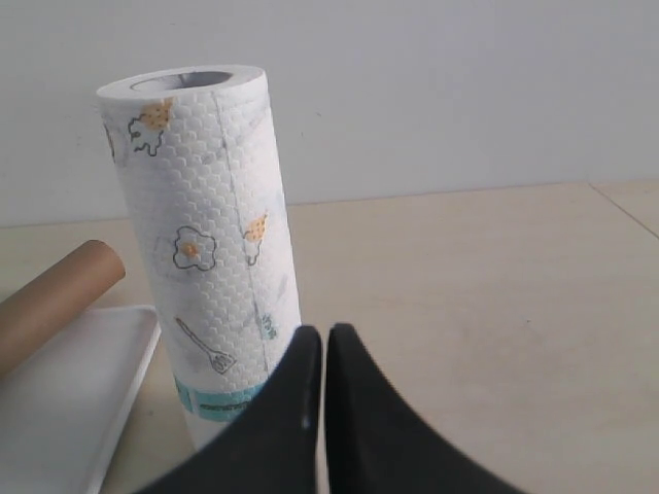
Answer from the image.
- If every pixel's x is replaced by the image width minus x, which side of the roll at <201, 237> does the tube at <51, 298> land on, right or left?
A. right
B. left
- A. right
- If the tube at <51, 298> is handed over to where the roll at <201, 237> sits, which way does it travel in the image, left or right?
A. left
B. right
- B. right
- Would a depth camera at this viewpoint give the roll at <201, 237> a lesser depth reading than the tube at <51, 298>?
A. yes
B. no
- A. yes
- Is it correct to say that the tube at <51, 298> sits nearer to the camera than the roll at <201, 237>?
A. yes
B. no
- B. no
